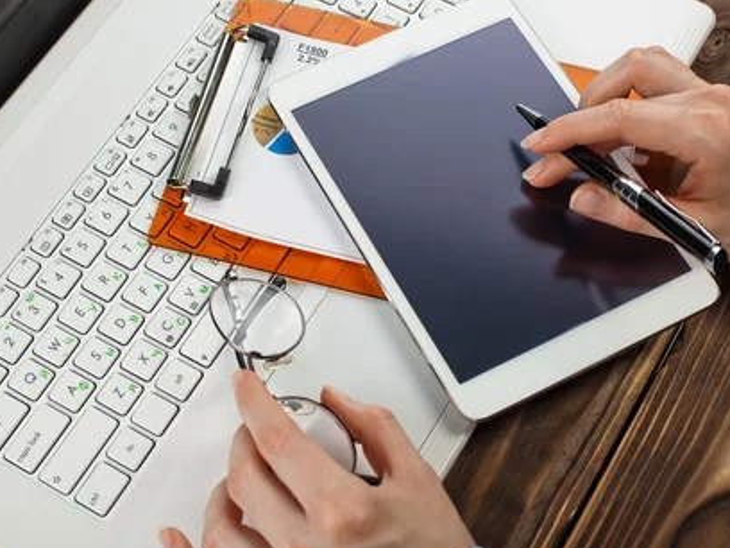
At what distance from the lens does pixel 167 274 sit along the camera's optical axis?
0.65 metres

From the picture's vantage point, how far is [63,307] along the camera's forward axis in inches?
25.1

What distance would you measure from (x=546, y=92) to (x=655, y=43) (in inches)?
4.4

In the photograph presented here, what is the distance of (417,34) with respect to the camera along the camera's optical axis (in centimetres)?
68

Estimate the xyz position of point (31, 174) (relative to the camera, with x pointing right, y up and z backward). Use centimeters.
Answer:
(-23, 7, -68)

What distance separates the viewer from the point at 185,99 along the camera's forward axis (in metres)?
0.70

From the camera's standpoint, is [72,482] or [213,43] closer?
[72,482]

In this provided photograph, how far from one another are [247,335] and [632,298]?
24 centimetres

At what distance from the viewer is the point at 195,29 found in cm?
72

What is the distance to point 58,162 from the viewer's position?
0.68 meters

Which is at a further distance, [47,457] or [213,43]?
[213,43]

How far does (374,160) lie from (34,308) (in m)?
0.24

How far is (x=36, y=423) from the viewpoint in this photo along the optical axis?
611 millimetres

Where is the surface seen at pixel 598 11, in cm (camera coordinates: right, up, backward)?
(18, 20, -73)

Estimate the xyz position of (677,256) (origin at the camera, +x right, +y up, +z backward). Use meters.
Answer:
(0.20, 0.01, -0.63)

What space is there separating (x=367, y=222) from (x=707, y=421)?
0.26 metres

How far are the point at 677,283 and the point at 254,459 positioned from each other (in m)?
0.29

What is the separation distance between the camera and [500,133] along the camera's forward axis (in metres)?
0.66

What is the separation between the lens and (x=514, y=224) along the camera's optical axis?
633 mm

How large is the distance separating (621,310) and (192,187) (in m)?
0.29
